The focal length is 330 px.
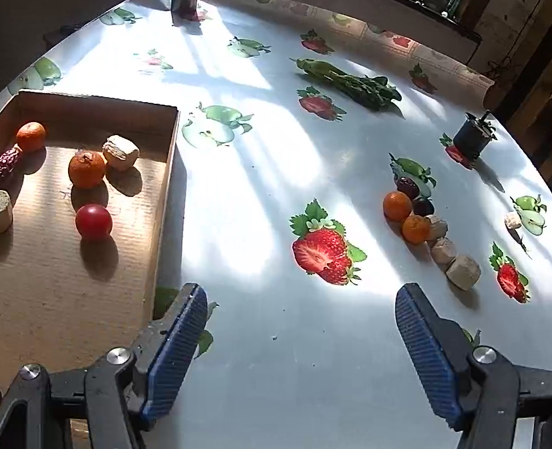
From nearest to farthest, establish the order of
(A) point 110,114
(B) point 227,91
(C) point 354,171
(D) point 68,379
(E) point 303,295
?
1. (D) point 68,379
2. (E) point 303,295
3. (A) point 110,114
4. (C) point 354,171
5. (B) point 227,91

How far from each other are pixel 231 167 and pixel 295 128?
0.390ft

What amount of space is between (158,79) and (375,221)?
13.24 inches

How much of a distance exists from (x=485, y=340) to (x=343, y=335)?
16.8 centimetres

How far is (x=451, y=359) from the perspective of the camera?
0.071 meters

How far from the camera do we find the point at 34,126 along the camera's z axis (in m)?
0.256

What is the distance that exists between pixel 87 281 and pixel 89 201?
0.253ft

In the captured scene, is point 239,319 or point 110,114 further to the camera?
point 110,114

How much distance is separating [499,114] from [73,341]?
1757 mm

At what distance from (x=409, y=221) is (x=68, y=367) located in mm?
337

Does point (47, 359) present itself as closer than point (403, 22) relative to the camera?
Yes

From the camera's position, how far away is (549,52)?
0.946 metres

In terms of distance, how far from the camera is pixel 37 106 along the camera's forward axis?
0.277m

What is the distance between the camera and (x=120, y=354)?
78 mm

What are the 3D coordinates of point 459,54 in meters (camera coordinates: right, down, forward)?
(0.835, -0.774, 1.207)

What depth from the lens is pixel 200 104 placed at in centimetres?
39.0

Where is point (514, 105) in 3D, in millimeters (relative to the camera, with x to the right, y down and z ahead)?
(1114, -546, 1188)

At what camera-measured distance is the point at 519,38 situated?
1.071 meters

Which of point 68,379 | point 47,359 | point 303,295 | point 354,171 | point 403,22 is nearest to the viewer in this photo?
point 68,379

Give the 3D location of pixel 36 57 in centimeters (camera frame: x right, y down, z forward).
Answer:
(-128.1, -83.1, 123.7)

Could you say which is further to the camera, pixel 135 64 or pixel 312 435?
pixel 135 64

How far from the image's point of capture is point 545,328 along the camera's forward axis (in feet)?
1.016

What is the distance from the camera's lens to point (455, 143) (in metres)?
0.523
